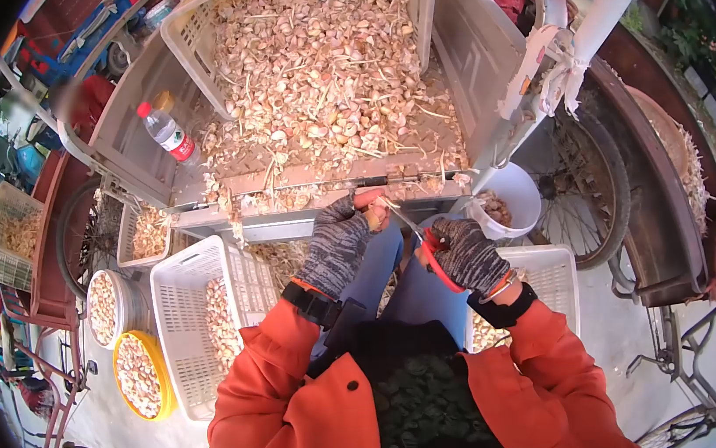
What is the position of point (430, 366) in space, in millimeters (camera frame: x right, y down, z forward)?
(85, 169, 279)

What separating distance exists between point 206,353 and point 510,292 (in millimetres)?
999

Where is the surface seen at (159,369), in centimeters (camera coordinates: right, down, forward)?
(-63.9, 45.2, 58.8)

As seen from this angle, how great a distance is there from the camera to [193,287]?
908mm

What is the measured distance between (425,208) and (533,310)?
0.449 meters

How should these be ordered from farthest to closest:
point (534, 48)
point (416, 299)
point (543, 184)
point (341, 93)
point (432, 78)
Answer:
point (543, 184), point (432, 78), point (341, 93), point (416, 299), point (534, 48)

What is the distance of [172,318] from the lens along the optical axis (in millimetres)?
723

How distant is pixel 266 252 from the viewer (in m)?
0.976

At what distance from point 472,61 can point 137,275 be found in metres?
1.602

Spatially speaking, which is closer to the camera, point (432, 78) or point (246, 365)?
point (246, 365)

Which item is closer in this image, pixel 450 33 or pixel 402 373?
pixel 402 373

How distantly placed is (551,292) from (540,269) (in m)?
0.109

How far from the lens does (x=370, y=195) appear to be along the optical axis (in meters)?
0.347

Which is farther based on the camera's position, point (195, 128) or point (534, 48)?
point (195, 128)

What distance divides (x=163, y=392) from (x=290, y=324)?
0.734 metres

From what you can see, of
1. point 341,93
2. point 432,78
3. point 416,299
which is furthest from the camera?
point 432,78

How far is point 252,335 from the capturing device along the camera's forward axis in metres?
0.279

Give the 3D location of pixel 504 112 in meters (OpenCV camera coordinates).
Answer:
(0.202, -0.158, 0.313)

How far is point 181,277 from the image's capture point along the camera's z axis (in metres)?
0.822

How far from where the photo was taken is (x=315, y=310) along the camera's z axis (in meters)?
0.299

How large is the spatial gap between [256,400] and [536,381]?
0.334 meters

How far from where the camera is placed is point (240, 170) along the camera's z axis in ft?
1.863

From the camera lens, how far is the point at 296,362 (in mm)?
277
